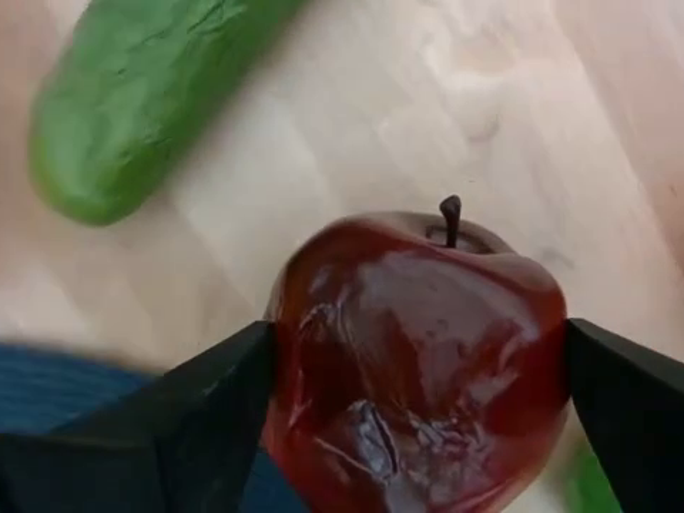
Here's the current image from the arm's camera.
**Question:** What's the camera depth reading for the dark red apple at (421, 355), in inches? Format: JSON
**Answer:** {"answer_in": 3.5}

**Question:** What's the range from the camera to the spot at (361, 73), in inches? Format: JSON
**Answer:** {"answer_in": 5.9}

**Question:** From this vantage point, how far off is the spot at (469, 436), in inches? Format: JSON
**Answer:** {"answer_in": 3.5}

